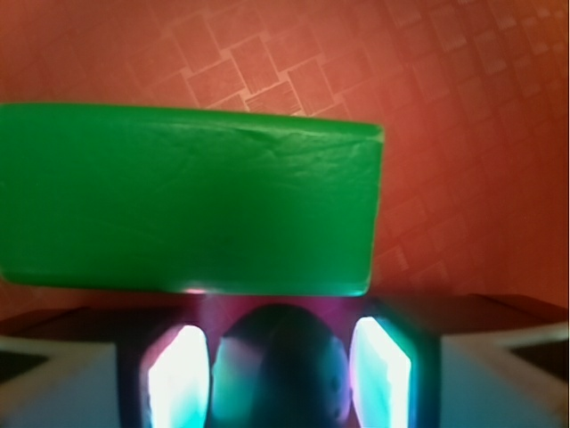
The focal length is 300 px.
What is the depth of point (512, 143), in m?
0.063
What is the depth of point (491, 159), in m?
0.063
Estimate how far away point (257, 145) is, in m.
0.045
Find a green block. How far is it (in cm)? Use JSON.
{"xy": [123, 198], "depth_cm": 4.4}
